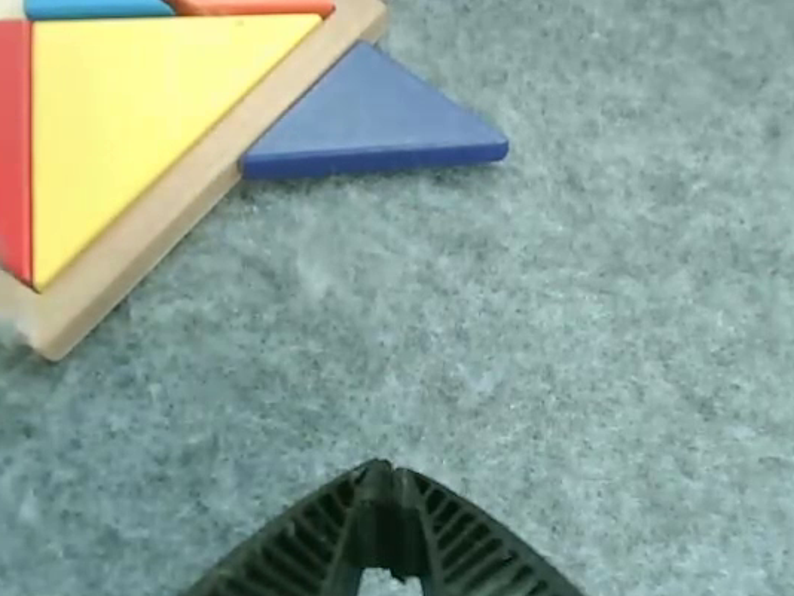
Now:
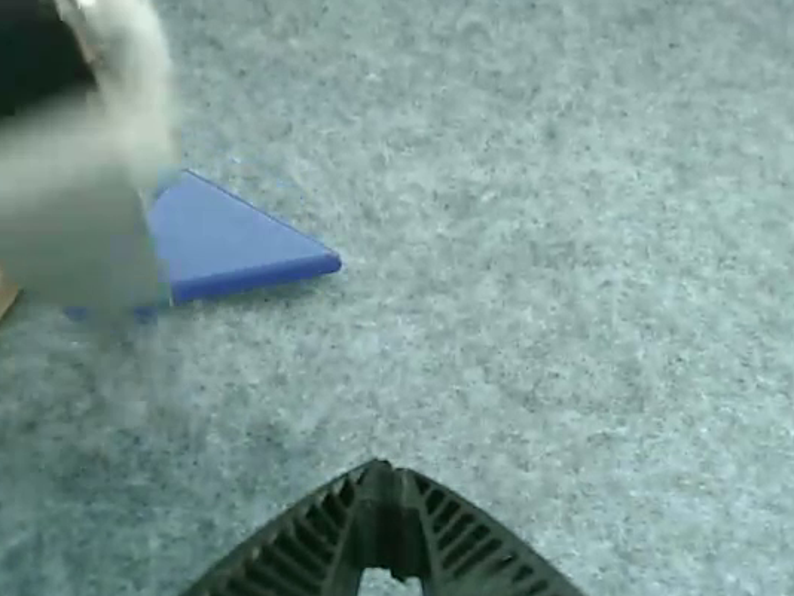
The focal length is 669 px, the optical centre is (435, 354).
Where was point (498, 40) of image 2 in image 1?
[733, 20]
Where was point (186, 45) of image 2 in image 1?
out of view
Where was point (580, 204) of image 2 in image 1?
[792, 212]
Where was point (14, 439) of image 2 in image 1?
[201, 339]
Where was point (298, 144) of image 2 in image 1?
[510, 95]
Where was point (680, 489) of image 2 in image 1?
out of view
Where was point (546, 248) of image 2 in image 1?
[748, 253]
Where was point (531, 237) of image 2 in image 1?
[734, 237]
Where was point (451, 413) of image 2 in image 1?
[621, 405]
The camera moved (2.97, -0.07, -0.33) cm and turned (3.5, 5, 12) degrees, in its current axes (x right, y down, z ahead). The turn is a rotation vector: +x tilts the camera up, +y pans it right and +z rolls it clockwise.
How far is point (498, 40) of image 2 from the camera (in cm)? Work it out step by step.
In image 1: (733, 20)
Lens distortion: small
Without the rotation = (733, 20) rotated by (-3.5, -5, -12) degrees = (592, 33)
Disparity in x = 592 - 498 = 94 px
Pixels from centre = 592 - 435 = 157 px
Depth = (focal length × move right - pixels from centre × move ahead) / disparity = (669 × 2.97 - 157 × (-0.33)) / 94 = (1986.93 - (-51.81)) / 94 = 2038.74 / 94 = 21.7 cm
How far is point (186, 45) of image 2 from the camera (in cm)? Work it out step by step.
In image 1: out of view, so can't triangulate
Depth ≈ 19.9 cm
